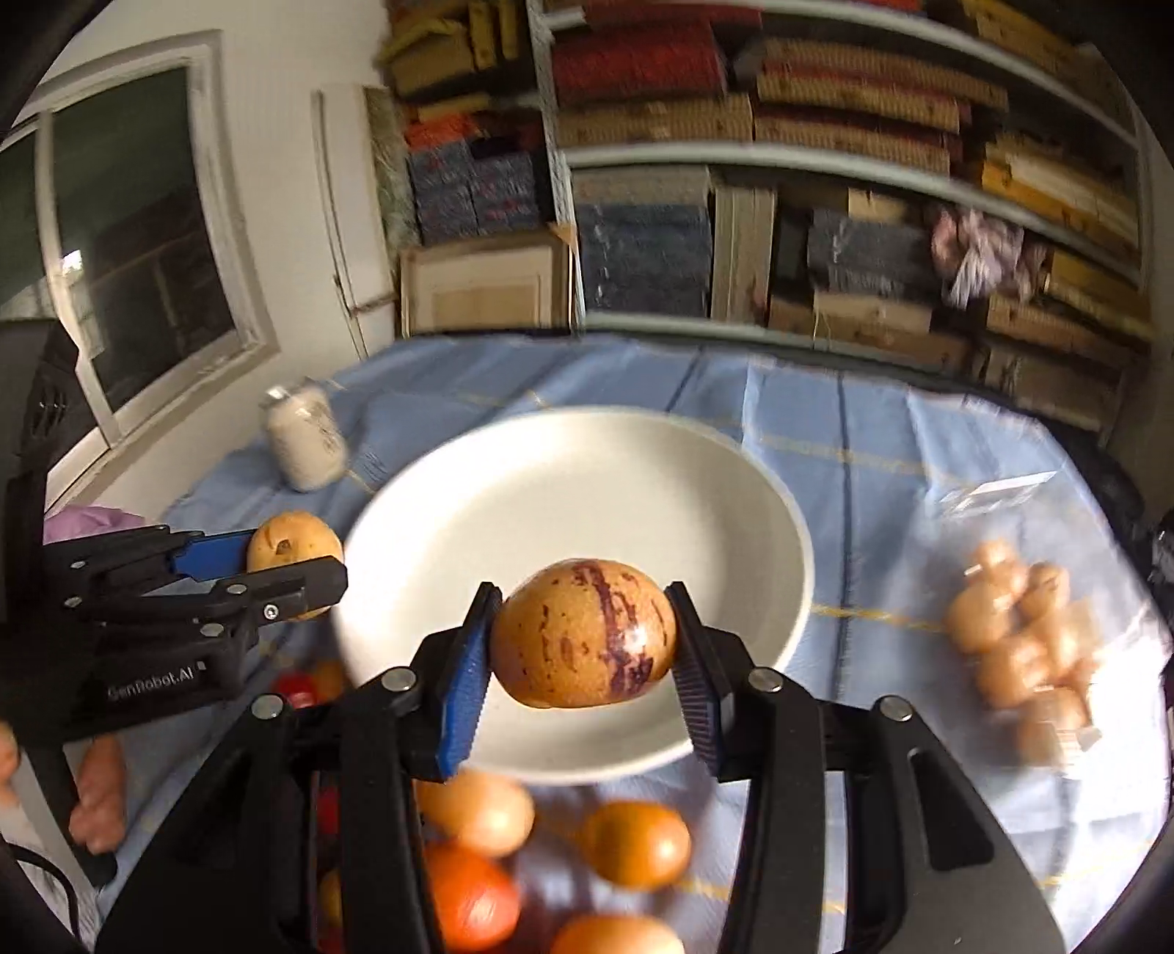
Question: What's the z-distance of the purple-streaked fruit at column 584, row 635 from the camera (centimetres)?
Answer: It's roughly 8.9 cm from the lens.

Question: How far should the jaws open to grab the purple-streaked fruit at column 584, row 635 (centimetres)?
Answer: roughly 4.3 cm

